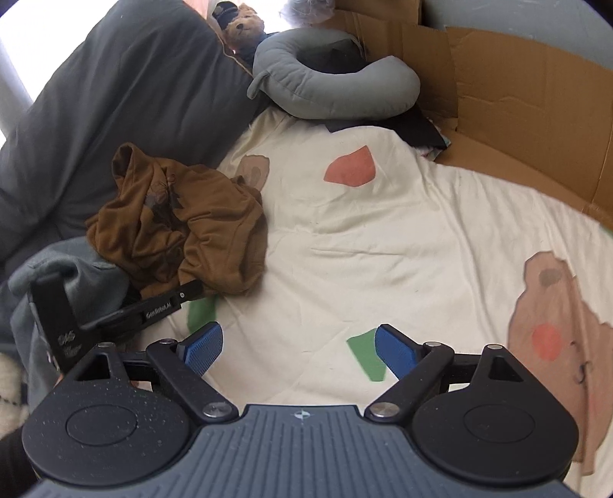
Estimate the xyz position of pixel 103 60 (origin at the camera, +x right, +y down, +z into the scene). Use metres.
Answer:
(-0.354, -0.351, 0.305)

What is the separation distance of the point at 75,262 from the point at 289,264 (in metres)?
0.271

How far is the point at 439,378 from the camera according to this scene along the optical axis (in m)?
0.071

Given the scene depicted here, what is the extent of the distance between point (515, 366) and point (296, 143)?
42.7cm

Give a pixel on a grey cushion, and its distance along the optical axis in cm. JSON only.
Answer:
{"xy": [127, 115], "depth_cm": 37.1}

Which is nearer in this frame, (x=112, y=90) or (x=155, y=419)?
(x=155, y=419)

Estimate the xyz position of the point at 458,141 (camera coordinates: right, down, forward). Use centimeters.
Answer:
(29.1, -22.6, 44.9)

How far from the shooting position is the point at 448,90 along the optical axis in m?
0.416

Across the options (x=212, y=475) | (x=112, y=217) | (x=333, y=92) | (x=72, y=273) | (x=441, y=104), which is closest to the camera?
(x=212, y=475)

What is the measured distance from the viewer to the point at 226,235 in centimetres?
35.1

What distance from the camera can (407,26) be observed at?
14.05 inches

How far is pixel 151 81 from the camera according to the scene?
36.6 centimetres

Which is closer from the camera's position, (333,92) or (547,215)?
(547,215)

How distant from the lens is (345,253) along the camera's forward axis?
327 mm

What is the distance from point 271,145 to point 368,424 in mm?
464

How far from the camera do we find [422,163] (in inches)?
15.07

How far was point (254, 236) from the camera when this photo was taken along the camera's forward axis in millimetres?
369

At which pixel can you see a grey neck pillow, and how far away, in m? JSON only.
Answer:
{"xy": [337, 92], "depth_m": 0.379}

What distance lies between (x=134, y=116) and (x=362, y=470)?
0.537 meters
